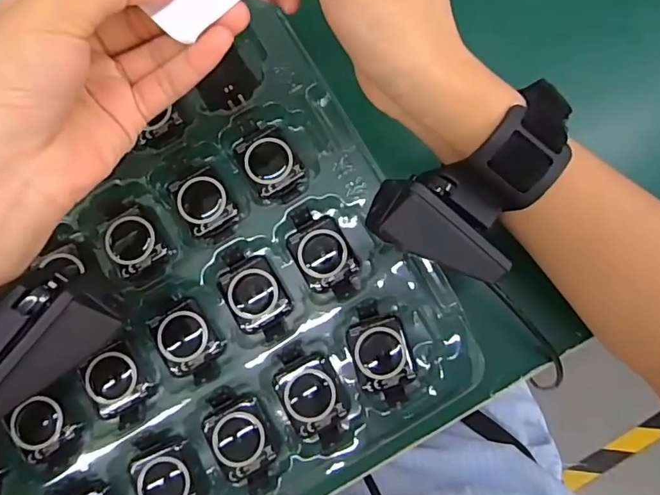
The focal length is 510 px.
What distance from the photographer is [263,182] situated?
0.30 m

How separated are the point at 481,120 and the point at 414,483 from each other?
294 millimetres

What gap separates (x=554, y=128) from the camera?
8.44 inches

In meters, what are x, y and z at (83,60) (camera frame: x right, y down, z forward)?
(-0.089, -0.068, 0.184)

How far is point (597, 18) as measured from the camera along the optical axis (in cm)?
43.7

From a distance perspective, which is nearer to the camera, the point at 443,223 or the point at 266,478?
the point at 443,223

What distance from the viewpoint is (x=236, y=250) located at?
29.9 centimetres

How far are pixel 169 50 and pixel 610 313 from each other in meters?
0.24

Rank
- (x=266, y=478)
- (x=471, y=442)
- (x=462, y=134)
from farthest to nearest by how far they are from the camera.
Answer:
(x=471, y=442) → (x=266, y=478) → (x=462, y=134)

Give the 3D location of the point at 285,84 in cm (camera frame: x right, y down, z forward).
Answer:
(-2.6, -9.7, 29.9)

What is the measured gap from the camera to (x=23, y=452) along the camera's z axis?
0.29 m

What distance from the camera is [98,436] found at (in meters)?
0.29

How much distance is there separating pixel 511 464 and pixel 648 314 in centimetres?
21.5

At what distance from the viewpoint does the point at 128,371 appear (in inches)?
11.70

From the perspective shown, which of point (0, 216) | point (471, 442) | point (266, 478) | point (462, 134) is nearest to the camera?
point (0, 216)

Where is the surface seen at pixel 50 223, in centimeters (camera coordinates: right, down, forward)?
(-10.6, -1.0, 19.6)

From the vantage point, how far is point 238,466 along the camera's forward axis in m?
0.28

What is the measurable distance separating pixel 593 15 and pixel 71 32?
1.425ft

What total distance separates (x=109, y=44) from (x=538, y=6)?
40.5 centimetres

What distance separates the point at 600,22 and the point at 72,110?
17.12 inches

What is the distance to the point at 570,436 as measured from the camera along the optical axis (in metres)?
1.00

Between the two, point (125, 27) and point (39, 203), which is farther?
point (125, 27)

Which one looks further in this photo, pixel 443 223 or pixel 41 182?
pixel 443 223
